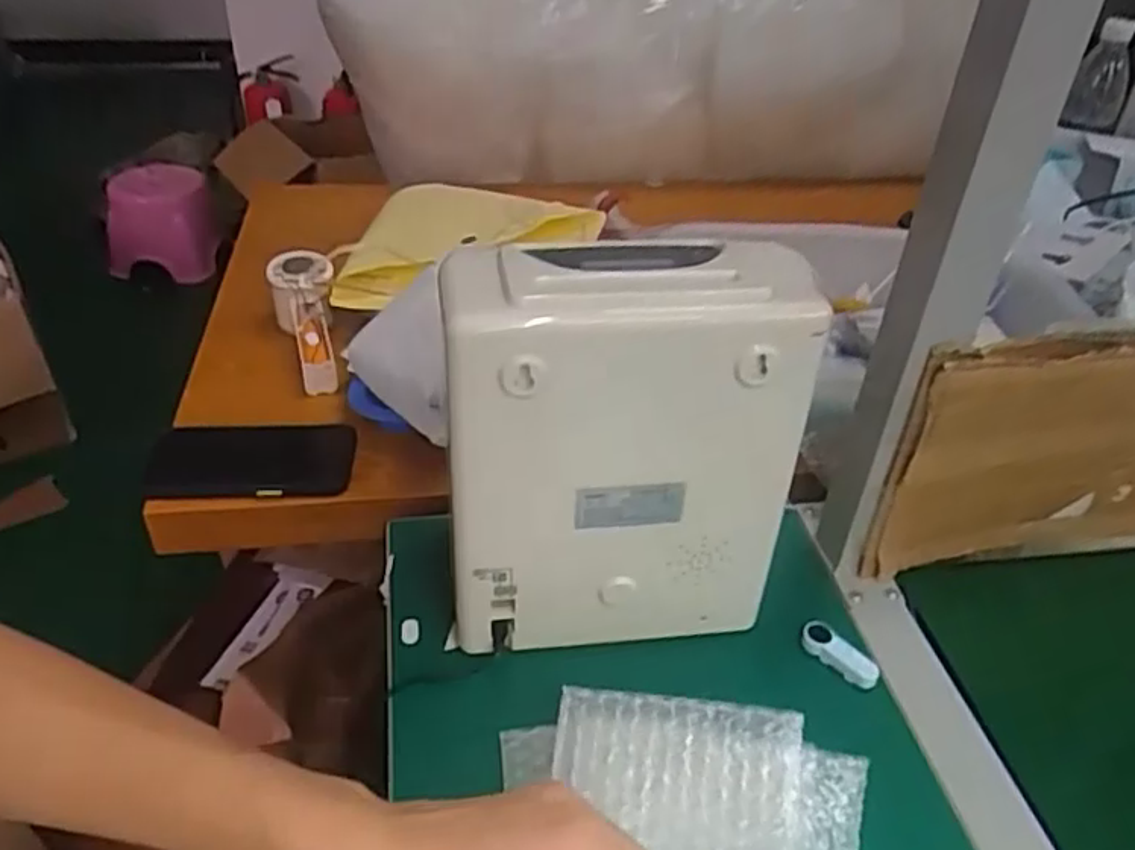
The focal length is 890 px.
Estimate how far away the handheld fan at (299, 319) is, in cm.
79.2
